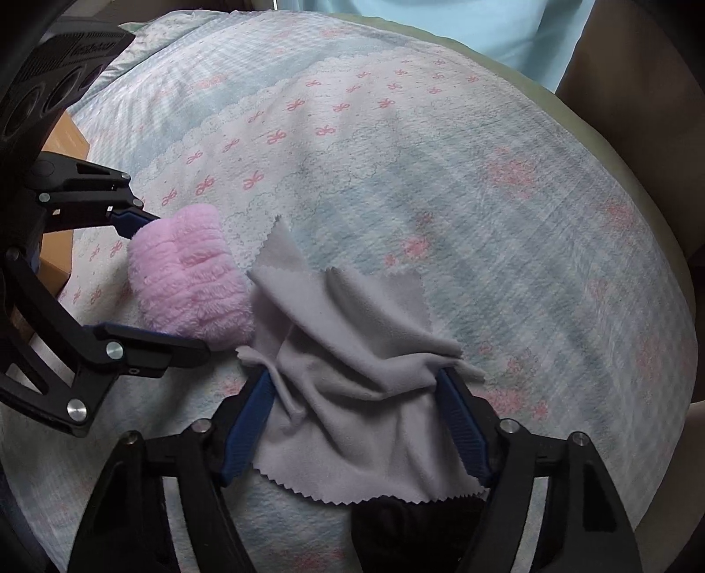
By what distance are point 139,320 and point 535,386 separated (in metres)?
0.220

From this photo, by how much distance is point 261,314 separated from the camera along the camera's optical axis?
0.118 m

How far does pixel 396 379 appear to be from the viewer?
100mm

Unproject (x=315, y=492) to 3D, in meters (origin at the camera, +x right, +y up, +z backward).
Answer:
(-0.016, -0.081, -0.094)

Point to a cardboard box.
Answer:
(62,146)

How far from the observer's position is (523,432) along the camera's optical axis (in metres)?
0.063

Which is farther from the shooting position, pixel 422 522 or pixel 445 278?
pixel 445 278

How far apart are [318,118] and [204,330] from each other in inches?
6.60

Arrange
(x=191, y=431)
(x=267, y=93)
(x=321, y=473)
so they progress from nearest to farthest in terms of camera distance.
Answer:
1. (x=191, y=431)
2. (x=321, y=473)
3. (x=267, y=93)

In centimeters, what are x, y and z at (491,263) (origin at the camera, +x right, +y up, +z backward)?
(7.1, 2.0, -12.5)

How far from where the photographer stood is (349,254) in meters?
0.129

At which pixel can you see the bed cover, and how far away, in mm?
(485, 199), 139 mm

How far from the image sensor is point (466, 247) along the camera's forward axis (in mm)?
129

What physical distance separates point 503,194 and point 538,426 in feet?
0.441

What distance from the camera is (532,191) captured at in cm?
14.1

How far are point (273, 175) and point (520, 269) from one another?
155 millimetres

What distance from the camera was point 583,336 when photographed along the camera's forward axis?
110mm

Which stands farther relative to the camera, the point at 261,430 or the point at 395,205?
the point at 395,205

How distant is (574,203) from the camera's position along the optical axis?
0.139m
